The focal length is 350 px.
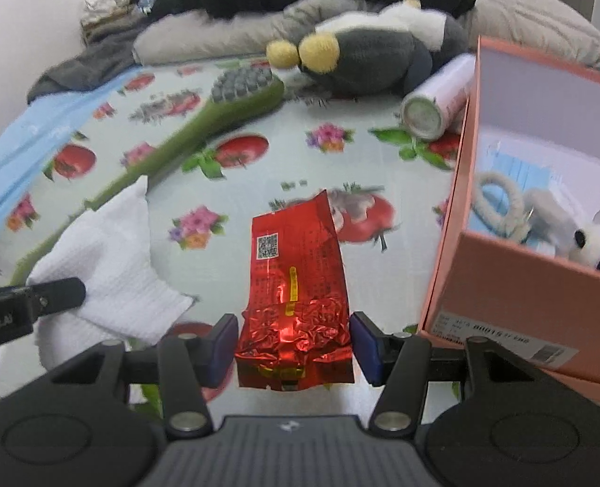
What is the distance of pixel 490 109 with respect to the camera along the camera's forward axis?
1.218ft

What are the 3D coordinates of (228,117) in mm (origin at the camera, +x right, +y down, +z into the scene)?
(-90, -161, 418)

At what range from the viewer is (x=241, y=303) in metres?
0.265

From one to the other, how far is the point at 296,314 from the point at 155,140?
0.389 metres

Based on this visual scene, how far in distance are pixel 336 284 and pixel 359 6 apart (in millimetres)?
599

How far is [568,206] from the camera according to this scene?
0.922 feet

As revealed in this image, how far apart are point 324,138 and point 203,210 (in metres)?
0.166

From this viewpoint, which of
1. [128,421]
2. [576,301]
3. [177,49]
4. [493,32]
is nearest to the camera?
[128,421]

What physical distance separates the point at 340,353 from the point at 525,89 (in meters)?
0.394

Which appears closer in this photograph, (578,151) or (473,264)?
(473,264)

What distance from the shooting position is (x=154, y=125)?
0.468 meters

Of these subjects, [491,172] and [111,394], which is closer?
[111,394]

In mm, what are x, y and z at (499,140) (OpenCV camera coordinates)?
(245, -125, 363)

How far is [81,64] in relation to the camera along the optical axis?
27.10 inches

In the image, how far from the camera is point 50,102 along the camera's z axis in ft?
2.147

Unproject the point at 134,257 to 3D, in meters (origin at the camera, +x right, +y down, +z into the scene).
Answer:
(-0.113, 0.010, 0.221)

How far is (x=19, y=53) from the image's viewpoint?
0.993 m

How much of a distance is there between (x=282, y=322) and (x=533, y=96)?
0.402 m

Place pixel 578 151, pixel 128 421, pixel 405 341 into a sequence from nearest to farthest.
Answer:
pixel 128 421 → pixel 405 341 → pixel 578 151

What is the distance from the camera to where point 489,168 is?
13.03 inches

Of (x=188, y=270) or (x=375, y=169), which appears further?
(x=375, y=169)

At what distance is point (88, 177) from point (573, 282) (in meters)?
0.502

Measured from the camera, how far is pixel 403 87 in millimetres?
429
